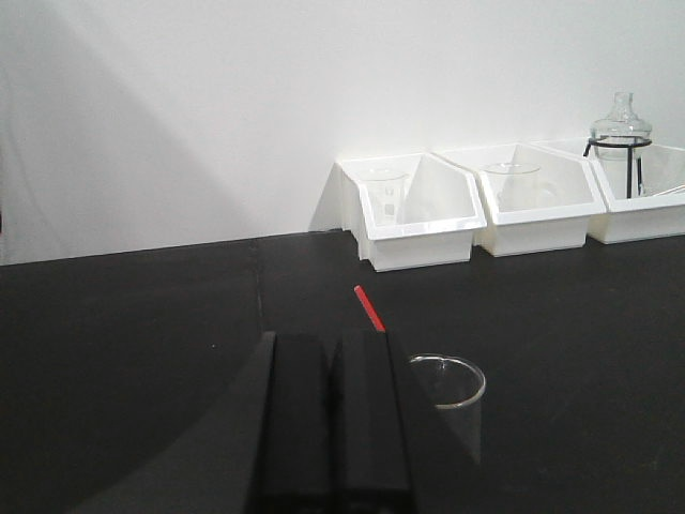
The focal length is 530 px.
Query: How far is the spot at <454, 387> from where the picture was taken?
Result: roughly 339 mm
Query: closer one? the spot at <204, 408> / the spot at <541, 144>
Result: the spot at <204, 408>
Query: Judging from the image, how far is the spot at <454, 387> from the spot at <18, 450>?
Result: roughly 319 mm
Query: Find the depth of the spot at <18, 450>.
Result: roughly 391 mm
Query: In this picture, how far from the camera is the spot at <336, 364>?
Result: roughly 101 mm
